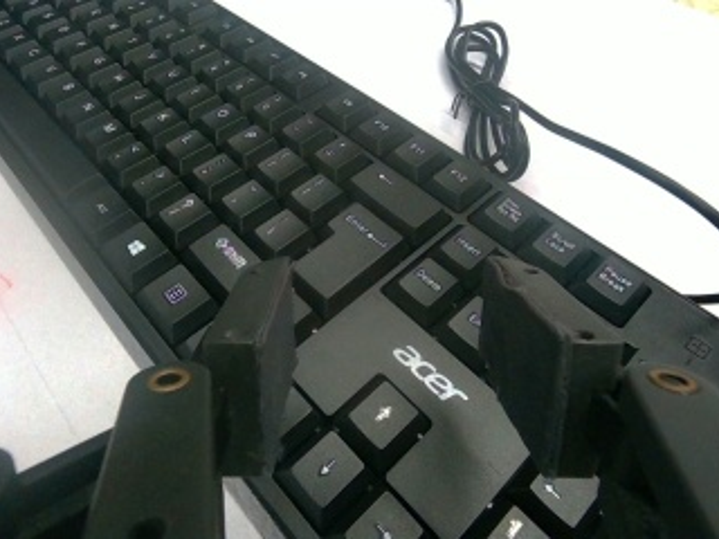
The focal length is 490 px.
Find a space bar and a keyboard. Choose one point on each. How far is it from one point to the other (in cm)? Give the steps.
Space bar: pixel (59, 162), depth ≈ 18.1 cm
Keyboard: pixel (205, 160), depth ≈ 18.0 cm
Difference across the image ≈ 5.5 cm
Depth difference = 18.1 - 18.0 = 0.1 cm
Distance = √(difference across the image² + depth difference²) = √(5.5² + 0.1²) = 5.5 cm
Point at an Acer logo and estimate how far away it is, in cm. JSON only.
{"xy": [407, 353], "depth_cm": 13.6}
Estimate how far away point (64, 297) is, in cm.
16.7
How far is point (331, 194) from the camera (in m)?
0.166
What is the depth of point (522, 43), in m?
0.270
